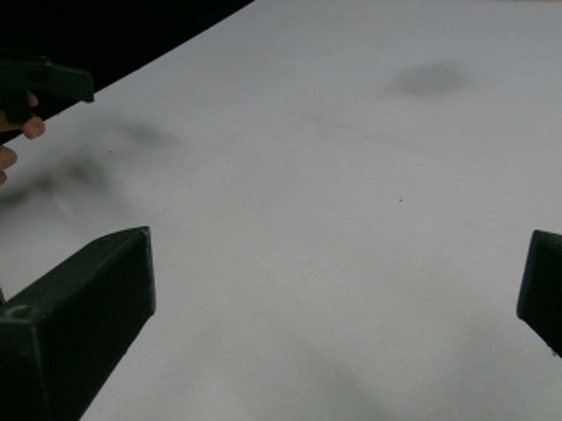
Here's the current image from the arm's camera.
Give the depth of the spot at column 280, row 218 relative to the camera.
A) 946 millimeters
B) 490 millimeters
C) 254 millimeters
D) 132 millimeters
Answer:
C) 254 millimeters
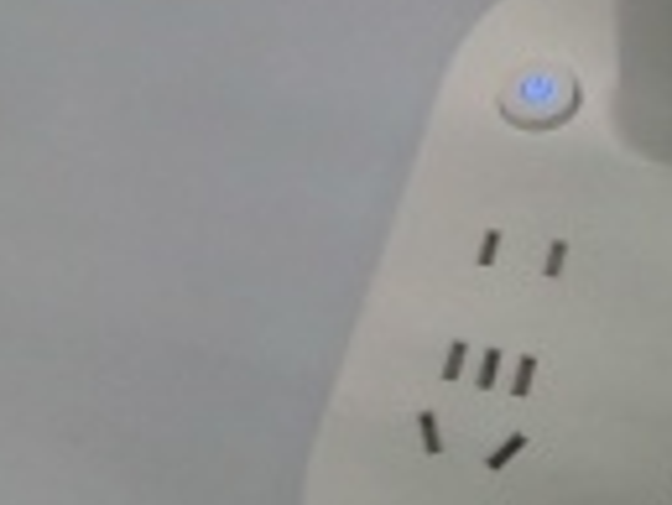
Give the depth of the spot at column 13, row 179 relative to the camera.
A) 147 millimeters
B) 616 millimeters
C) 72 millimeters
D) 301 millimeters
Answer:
D) 301 millimeters
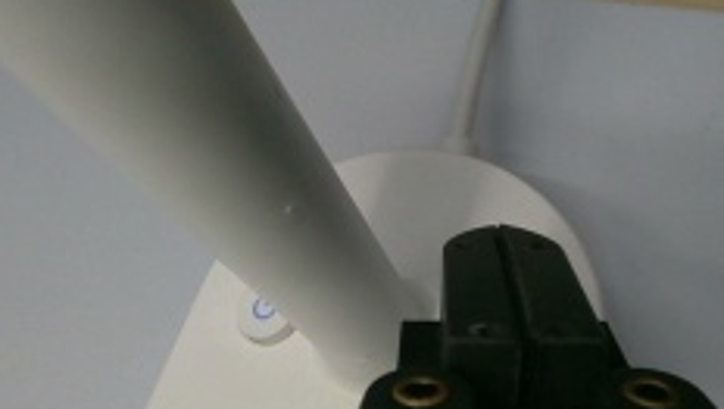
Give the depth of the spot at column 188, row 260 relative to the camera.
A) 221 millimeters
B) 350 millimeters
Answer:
A) 221 millimeters
